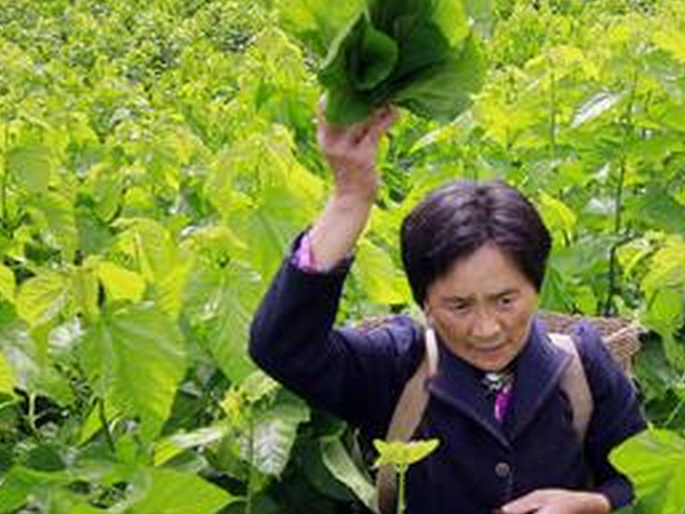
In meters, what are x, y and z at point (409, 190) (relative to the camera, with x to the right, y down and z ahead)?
(0.18, -0.18, 2.69)

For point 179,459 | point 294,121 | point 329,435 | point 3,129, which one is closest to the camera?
point 179,459

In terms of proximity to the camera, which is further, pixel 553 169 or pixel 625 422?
pixel 553 169

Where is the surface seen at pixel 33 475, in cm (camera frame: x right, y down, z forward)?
(-35, 25, 121)

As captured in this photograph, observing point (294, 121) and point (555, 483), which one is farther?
point (294, 121)

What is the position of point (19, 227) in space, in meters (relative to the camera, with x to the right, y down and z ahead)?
(-0.66, -0.06, 2.24)

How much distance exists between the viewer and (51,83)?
165 inches

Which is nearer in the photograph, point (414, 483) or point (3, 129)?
point (414, 483)

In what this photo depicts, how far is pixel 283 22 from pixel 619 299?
4.01 ft

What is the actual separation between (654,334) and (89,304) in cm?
125

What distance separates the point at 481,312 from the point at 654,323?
436mm

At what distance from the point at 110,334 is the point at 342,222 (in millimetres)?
406

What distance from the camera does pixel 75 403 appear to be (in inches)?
66.0

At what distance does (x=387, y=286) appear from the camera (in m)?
1.65

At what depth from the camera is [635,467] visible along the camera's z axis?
116 cm

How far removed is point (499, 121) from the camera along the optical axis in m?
2.56

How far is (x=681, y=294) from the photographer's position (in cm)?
180

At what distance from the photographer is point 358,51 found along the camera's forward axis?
4.12ft

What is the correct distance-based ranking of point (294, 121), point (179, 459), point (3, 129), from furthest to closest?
point (294, 121), point (3, 129), point (179, 459)

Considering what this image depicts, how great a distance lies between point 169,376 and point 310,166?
1.57 meters

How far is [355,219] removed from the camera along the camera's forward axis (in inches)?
58.4

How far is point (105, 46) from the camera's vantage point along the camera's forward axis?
6009 millimetres

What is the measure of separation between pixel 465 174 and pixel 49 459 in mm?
1354
